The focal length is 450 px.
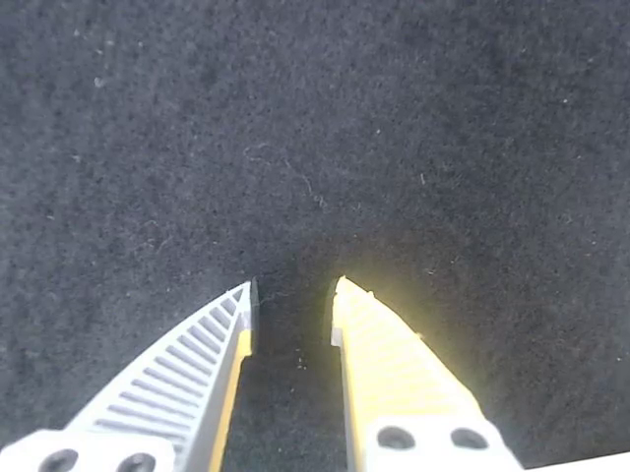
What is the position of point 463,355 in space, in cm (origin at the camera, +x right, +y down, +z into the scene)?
(4.5, 3.6, 12.8)

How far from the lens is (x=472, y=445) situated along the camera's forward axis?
0.239ft

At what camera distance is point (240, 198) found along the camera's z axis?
10.9 cm

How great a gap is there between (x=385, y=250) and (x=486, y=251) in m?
0.028

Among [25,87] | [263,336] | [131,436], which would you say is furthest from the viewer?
[263,336]

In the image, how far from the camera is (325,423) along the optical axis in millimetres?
127

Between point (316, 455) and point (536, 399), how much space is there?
6.7 cm

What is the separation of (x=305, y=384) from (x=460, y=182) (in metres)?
0.069

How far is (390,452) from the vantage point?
6.9cm

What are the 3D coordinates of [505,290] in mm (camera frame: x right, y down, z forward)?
(56, 17, 125)

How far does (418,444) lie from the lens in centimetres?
7.0

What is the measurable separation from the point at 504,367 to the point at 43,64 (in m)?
0.140

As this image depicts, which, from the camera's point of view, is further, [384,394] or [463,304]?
[463,304]

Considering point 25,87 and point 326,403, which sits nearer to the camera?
point 25,87

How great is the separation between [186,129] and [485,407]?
11.4 cm

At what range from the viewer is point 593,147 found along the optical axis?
4.70 inches

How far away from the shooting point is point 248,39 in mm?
101

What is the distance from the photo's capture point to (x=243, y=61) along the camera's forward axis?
102 millimetres

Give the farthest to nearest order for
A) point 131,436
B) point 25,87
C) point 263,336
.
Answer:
point 263,336 → point 25,87 → point 131,436

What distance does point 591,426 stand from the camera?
0.448 feet

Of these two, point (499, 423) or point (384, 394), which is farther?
point (499, 423)

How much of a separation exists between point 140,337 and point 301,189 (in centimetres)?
5.5

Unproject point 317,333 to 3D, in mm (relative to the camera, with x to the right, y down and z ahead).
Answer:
(4, 28, 121)
